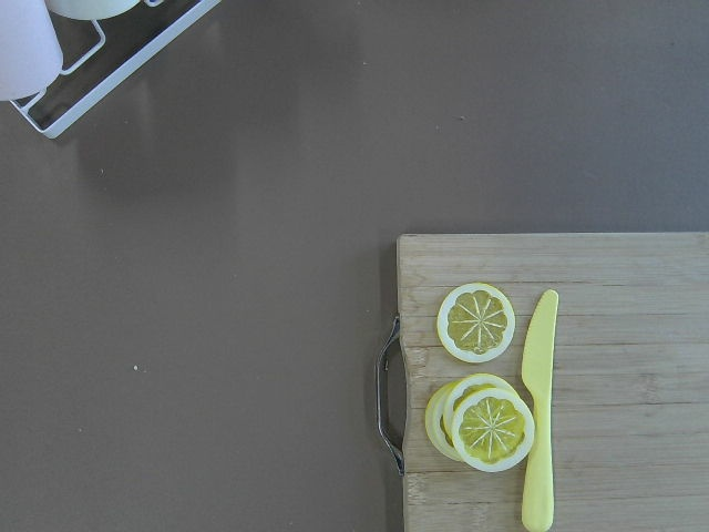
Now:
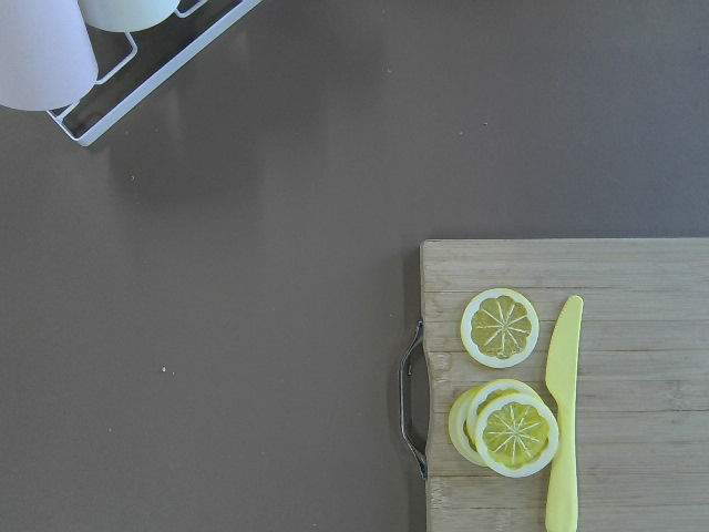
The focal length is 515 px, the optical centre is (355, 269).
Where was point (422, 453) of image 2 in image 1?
[399, 449]
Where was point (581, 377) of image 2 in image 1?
[556, 371]
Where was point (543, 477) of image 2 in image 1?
[519, 471]
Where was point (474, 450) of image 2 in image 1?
[451, 445]
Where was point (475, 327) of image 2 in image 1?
[452, 322]
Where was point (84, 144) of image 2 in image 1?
[51, 136]
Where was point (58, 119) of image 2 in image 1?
[23, 110]
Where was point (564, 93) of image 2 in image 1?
[540, 87]
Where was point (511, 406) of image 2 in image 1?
[487, 400]
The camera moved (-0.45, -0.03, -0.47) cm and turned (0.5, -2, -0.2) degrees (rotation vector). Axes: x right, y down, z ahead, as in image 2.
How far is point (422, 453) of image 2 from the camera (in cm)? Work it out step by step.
Same point in image 1: (399, 449)
Lens distortion: small
Corrected for the turn = (399, 449) rotated by (-0.5, 2, 0.2) degrees = (417, 455)
Disparity in x = 417 - 422 = -5 px, too small to triangulate
Estimated depth ~ 38.5 cm
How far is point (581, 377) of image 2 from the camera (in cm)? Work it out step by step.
Same point in image 1: (556, 371)
Lens distortion: small
Corrected for the turn = (556, 371) rotated by (-0.5, 2, 0.2) degrees = (577, 378)
Disparity in x = 577 - 581 = -4 px, too small to triangulate
Estimated depth ~ 38.1 cm
